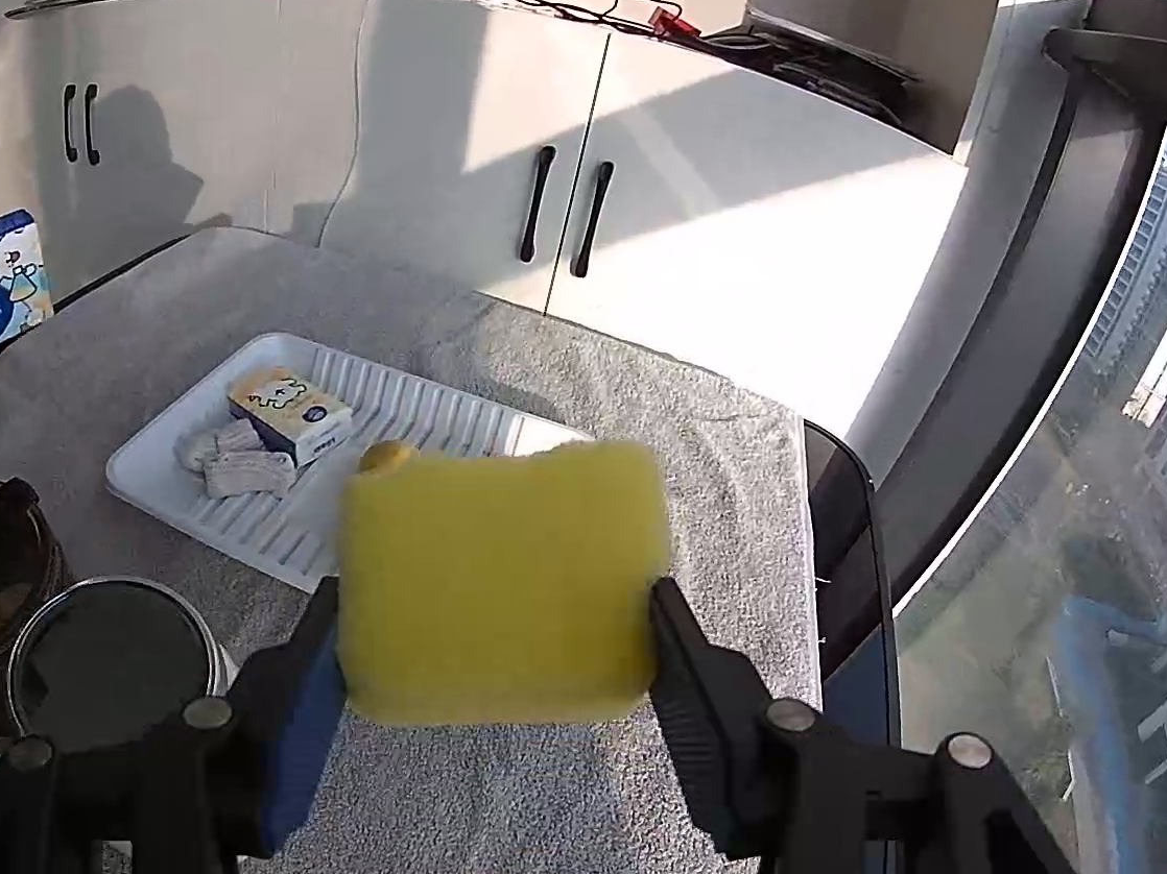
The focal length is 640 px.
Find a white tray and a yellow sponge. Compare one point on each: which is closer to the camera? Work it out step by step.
White tray: at (287, 536), depth: about 36.2 cm
Yellow sponge: at (496, 583), depth: about 11.4 cm
Comparison: 11.4 < 36.2
Closer to the camera: yellow sponge
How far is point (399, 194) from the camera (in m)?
0.69
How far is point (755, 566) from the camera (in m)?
0.41
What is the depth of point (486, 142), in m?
0.63
